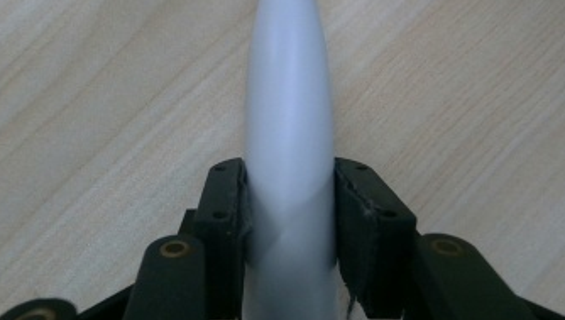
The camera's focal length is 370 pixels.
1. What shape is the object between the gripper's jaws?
It is long and rounded, narrowing towards the top of the picture.
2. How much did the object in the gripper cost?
Can't tell from the photo.
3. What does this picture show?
A black gripper is closed around a smooth, pale, elongated object above a light wood-grain surface.
4. farther from camera: the point @ (288, 154) than the surface at (156, 210)? Answer in JSON.
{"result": false}
5. Between the surface at (171, 251) and the surface at (5, 80), which is at greater depth? Answer in JSON.
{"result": "surface at (5, 80)"}
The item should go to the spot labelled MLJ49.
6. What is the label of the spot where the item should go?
The item should go to the spot labelled MLJ49.
7. Determine the distance from the point @ (288, 154) to the surface at (274, 117). Use cm. No need to be exact. Answer in JSON.
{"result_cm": 1}
